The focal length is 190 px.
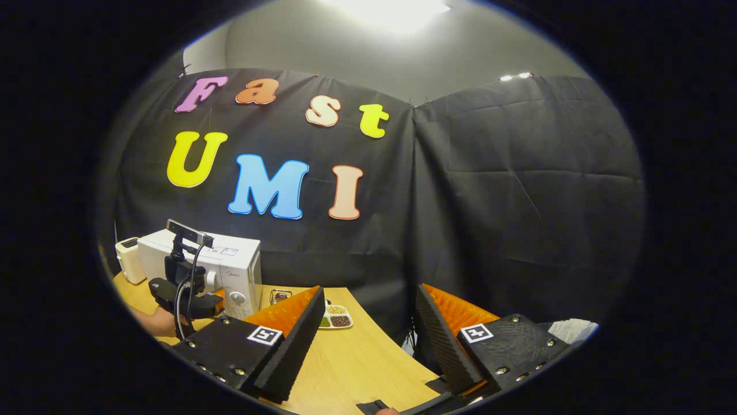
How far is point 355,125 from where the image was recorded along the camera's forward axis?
3.097 feet

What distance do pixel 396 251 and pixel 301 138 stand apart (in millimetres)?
832

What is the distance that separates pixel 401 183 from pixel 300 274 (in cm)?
75.8

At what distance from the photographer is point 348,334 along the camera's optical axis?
0.45m

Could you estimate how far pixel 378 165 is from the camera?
0.99 m

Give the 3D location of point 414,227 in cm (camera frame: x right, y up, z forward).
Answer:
(22.6, -9.5, 91.2)

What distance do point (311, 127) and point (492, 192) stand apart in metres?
0.91

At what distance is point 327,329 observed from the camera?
1.526 feet

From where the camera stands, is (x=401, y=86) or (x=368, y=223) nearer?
(x=368, y=223)

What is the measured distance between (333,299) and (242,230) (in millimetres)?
519

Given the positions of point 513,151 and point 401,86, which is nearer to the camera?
point 513,151

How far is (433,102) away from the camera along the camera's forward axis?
988mm

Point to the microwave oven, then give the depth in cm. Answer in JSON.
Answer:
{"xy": [230, 268], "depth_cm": 34.7}

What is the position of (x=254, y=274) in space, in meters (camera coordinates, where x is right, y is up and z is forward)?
(-0.358, -0.220, 0.463)

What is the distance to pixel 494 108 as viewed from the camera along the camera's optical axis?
620 millimetres

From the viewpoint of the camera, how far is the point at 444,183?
0.85m

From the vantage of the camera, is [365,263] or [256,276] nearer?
[256,276]

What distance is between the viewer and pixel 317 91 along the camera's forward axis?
83.3 cm
